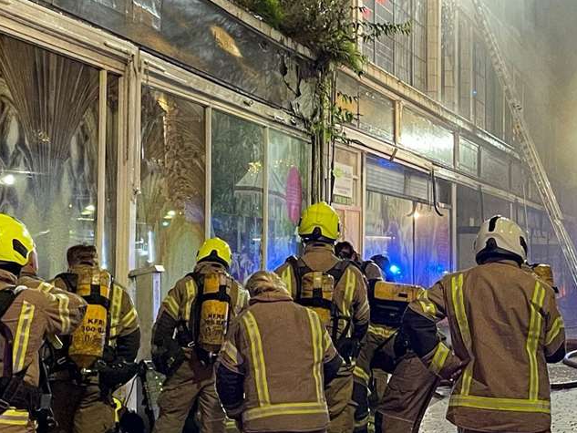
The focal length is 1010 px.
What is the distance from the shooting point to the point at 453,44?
1988cm

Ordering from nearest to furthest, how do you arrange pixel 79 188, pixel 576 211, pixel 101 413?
pixel 101 413 < pixel 79 188 < pixel 576 211

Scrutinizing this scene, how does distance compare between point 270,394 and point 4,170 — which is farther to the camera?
point 4,170

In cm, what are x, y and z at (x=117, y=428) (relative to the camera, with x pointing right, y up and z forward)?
(-111, -139, 678)

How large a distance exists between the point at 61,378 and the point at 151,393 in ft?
8.21

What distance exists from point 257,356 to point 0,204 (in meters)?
2.89

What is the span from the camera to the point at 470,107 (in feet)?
69.0

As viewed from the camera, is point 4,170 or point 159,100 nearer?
point 4,170

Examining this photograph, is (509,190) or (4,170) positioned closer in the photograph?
(4,170)

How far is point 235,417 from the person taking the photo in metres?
5.22

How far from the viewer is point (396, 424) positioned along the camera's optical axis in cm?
684

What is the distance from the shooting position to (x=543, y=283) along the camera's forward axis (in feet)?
15.8

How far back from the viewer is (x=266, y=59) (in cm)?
1129

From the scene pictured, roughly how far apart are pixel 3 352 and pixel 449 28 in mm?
16311

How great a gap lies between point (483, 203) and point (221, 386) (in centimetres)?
1733

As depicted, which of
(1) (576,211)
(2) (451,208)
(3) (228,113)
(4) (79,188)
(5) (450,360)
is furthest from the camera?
(1) (576,211)

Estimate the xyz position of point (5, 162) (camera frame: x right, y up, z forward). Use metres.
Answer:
(-1.95, 0.37, 7.34)

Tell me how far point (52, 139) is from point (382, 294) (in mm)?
2846

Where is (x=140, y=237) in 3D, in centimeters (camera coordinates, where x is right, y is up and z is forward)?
(-126, -18, 900)

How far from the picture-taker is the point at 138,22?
8.81 meters

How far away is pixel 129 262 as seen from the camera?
8.72 m

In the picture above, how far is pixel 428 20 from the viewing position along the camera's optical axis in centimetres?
1836

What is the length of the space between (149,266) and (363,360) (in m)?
2.76
